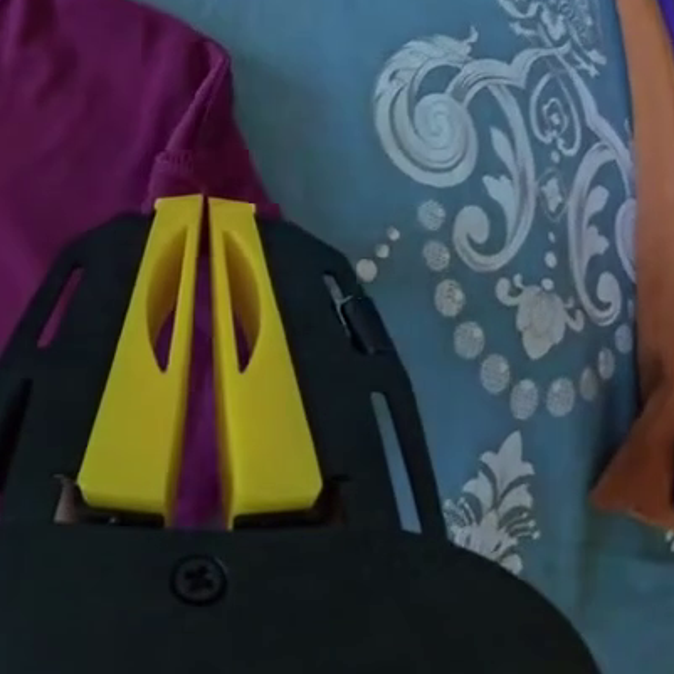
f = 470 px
how far away is the point at column 84, row 98 from the camera in this shot
I need it in mm.
The distance between the camera and the point at column 84, row 98 comes out to 292 mm.
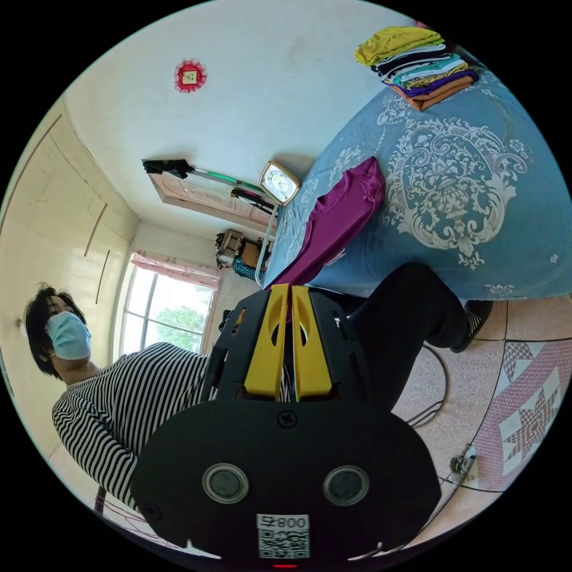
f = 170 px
how far away is the point at column 397, row 242 from the camera in this shot
I need it in mm.
The distance between the camera and the point at column 397, row 242 comes out to 480 mm.
